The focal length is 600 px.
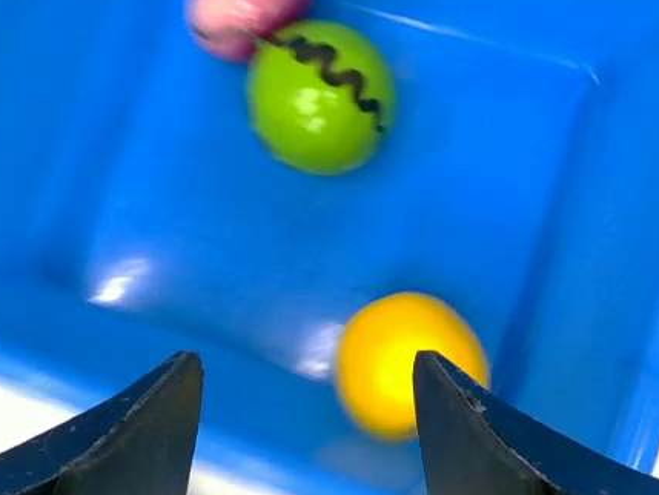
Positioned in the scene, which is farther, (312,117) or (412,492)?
(312,117)

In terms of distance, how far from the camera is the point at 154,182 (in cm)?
39.1

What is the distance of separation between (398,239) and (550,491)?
30.6 cm

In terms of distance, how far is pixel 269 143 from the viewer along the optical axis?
32.6cm

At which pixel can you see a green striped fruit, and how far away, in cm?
(321, 97), 30.9 cm

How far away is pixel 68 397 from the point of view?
0.258 m

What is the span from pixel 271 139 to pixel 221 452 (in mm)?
162

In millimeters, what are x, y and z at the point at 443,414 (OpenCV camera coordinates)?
(22, 32, 116)

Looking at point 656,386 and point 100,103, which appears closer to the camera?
point 656,386

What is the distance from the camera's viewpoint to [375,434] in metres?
0.309

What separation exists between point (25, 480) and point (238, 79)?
35.5 centimetres

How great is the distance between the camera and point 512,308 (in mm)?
360

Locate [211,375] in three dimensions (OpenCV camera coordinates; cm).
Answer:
(-6.5, 7.1, 32.8)

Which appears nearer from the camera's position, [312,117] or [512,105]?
[312,117]

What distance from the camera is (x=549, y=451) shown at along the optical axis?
0.279 feet

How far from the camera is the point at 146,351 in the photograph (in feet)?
1.116

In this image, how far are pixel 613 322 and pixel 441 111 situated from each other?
0.173m

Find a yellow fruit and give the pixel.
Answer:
(406, 358)

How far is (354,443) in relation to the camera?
292 millimetres
